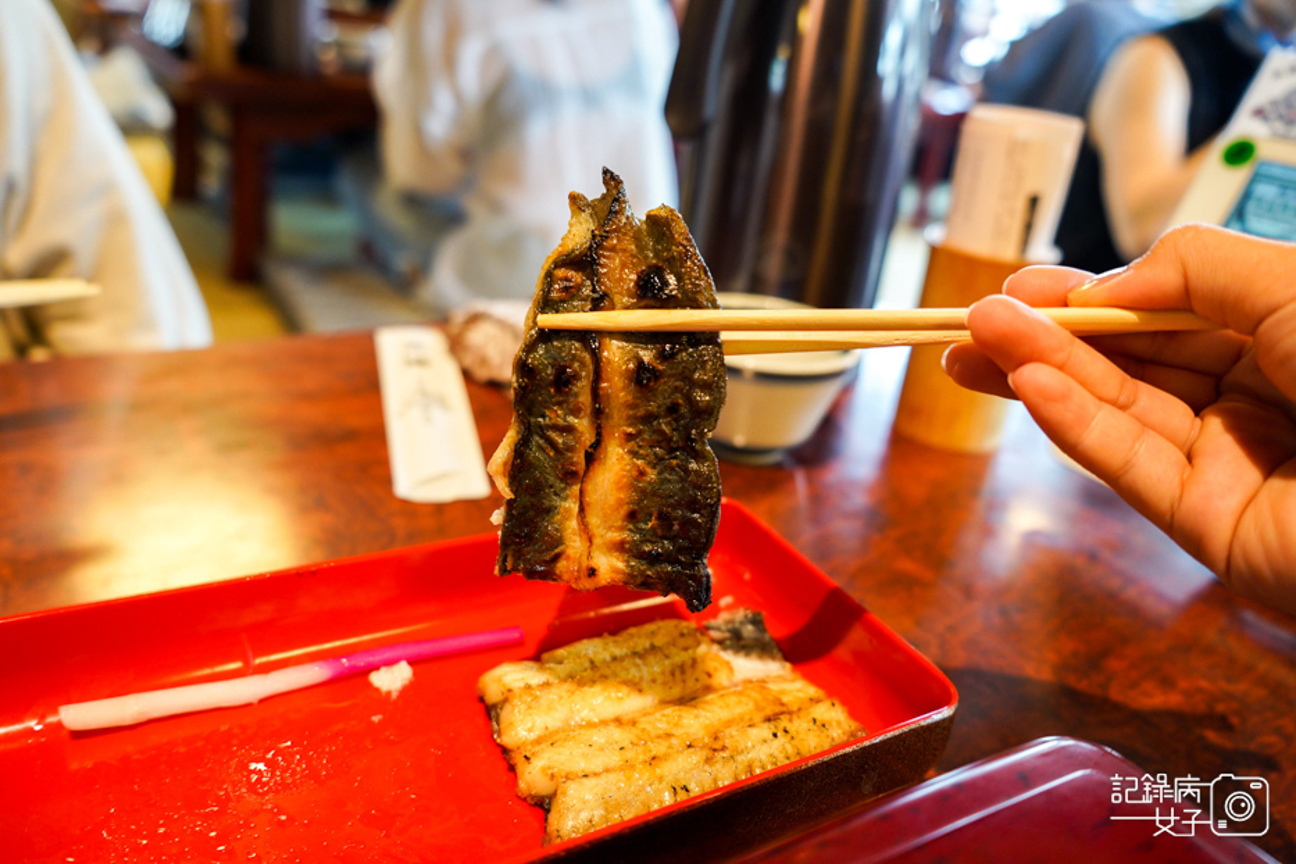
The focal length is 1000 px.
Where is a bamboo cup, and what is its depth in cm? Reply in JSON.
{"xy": [925, 375], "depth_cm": 48.2}
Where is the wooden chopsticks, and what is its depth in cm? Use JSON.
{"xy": [853, 324], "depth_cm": 29.1}
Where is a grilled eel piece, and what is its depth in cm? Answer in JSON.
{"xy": [614, 416], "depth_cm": 29.5}
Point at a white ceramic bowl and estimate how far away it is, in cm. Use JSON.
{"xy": [775, 393], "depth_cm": 42.0}
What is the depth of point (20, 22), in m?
0.490
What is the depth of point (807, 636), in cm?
34.1
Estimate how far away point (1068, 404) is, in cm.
28.6
